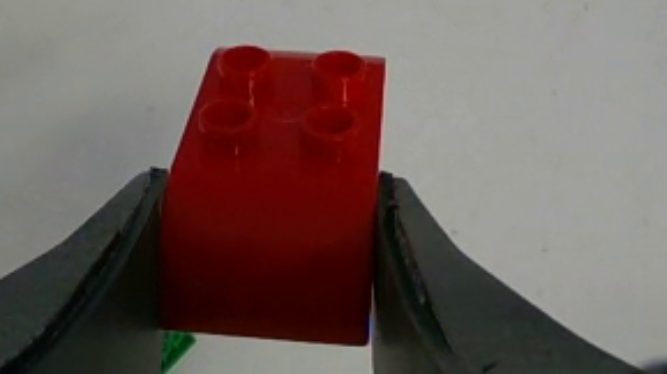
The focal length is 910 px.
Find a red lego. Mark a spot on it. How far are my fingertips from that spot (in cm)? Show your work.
Where the fingertips would meet: pixel (270, 192), depth ≈ 14.9 cm
Red lego: pixel (275, 195), depth ≈ 13.1 cm
Ahead = object depth - fingertip depth = 13.1 - 14.9 = -1.8 cm
Right of the fingertips ≈ 0.2 cm
Down from the fingertips ≈ -0.2 cm
Straight-line distance = √(ahead² + right² + down²) = √((-1.8)² + 0.2² + (-0.2)²) = 1.8 cm
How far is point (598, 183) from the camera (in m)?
0.502
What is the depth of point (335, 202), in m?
0.131
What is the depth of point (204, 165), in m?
0.135
